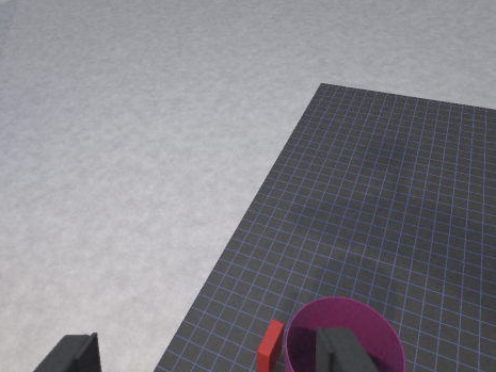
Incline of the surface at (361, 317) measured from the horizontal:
88 degrees
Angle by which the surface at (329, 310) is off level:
88 degrees
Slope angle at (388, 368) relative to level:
88 degrees
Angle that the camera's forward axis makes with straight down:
46 degrees
